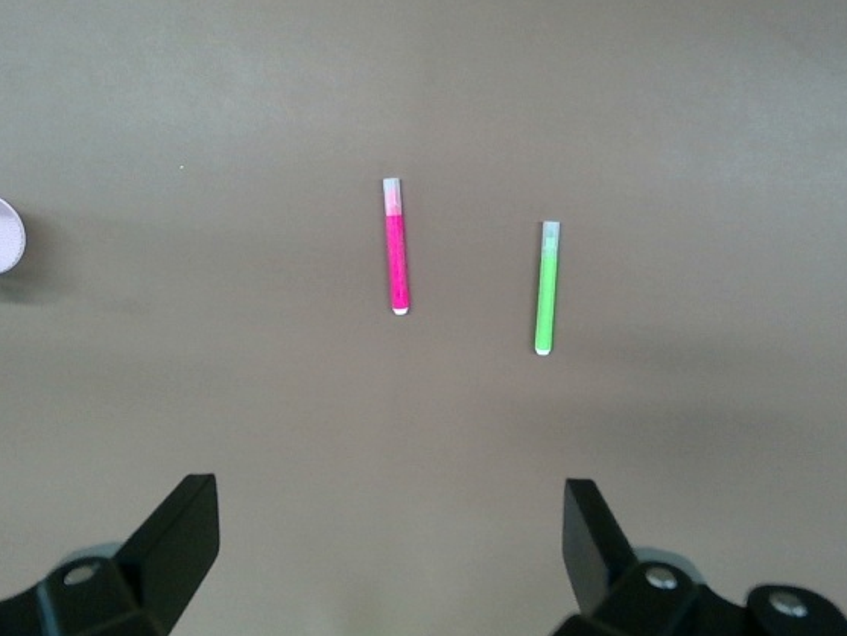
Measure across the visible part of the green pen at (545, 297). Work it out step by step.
Real span ≈ 13.1 cm
Endpoints: (542, 355), (551, 221)
Span in pixels = √((551 − 542)² + (355 − 221)²) = 134 px
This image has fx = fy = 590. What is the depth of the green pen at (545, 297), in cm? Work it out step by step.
Distance = focal length × real span ÷ span in pixels = 590 × 13.1 ÷ 134 = 57.7 cm
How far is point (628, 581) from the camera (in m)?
0.105
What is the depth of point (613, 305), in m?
0.580
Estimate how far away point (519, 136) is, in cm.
55.6
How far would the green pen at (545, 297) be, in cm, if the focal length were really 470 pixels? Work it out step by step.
Distance = focal length × real span ÷ span in pixels = 470 × 13.1 ÷ 134 = 45.9 cm
